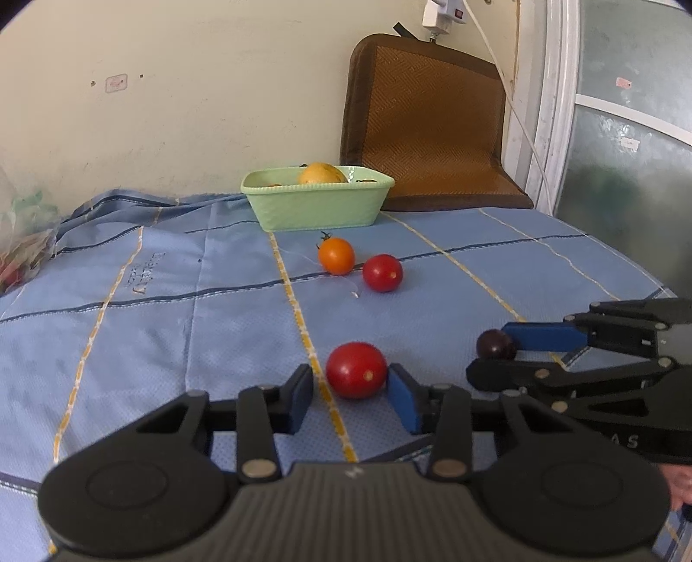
* **depth to the red tomato at (356, 370):** 0.137 metres.
* **the red tomato at (356, 370) / the spot at pixel (243, 329) distance:** 0.090 metres.
* **the green basin at (316, 205) distance from lens:** 0.319 metres.
* **more distant: the spot at pixel (607, 178) or the spot at pixel (619, 378):** The spot at pixel (607, 178).
* **depth of the spot at pixel (397, 443):** 0.135 metres.
* **camera depth of the spot at pixel (243, 329):** 0.193 metres.
